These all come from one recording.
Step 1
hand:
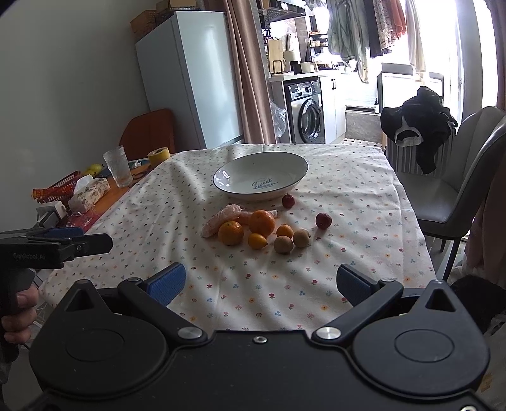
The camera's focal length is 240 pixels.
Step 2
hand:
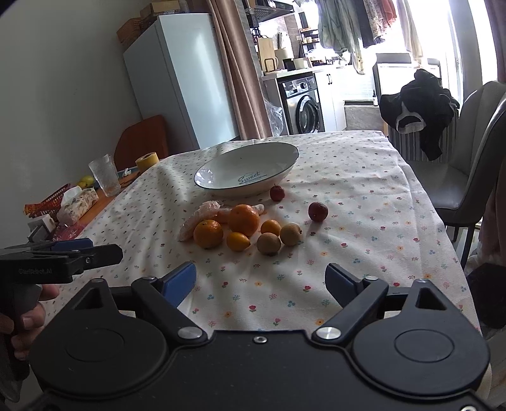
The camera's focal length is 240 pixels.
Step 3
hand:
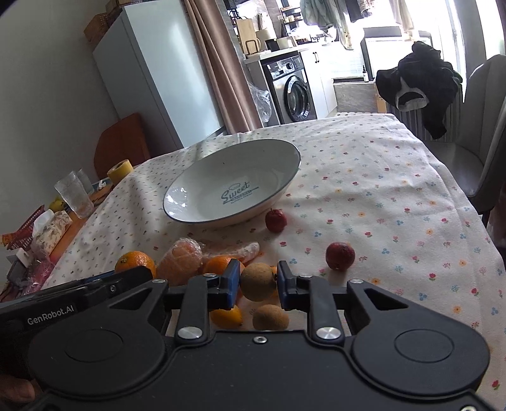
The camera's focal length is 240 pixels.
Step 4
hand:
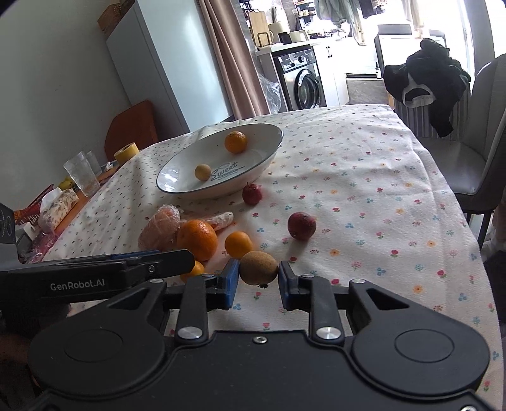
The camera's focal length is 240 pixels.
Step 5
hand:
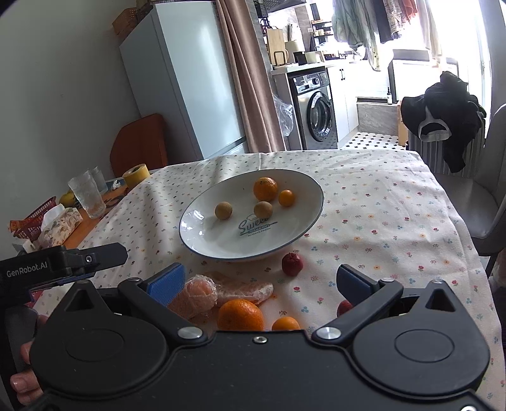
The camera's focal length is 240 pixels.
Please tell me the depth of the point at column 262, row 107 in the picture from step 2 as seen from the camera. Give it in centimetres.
144.0 cm.
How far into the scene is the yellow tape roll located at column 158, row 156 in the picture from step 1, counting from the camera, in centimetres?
Somewhere near 75.0 cm.
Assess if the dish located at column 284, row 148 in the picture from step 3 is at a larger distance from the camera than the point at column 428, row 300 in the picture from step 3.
Yes.
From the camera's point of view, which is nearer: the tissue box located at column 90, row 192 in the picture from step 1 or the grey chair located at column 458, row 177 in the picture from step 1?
That would be the tissue box.
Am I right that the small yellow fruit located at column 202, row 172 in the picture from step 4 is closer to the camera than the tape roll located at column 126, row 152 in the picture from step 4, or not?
Yes.
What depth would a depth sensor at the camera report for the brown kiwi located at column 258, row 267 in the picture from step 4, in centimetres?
It's 12.6 cm away.
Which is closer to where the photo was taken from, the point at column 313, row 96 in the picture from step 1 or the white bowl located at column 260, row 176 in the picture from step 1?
The white bowl located at column 260, row 176 in the picture from step 1 is closest.
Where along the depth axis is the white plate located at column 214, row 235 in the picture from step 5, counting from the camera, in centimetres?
It's about 33.5 cm away.
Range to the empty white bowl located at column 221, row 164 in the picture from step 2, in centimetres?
I'd estimate 50.1 cm.
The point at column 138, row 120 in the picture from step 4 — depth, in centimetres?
Roughly 112.8 cm from the viewpoint.
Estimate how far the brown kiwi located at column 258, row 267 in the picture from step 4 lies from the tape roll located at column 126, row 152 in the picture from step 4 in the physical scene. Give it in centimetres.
They're about 66.3 cm apart.
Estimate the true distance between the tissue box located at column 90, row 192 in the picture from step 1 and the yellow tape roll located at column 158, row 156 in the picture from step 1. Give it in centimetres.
Estimated: 26.8 cm.
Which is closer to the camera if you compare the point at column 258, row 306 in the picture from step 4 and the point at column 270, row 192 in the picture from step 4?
It's the point at column 258, row 306 in the picture from step 4.
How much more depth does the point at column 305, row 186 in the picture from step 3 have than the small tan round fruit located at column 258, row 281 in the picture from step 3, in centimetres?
The point at column 305, row 186 in the picture from step 3 is farther by 19.0 cm.
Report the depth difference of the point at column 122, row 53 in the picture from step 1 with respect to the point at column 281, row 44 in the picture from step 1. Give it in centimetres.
My estimate is -51.3 cm.
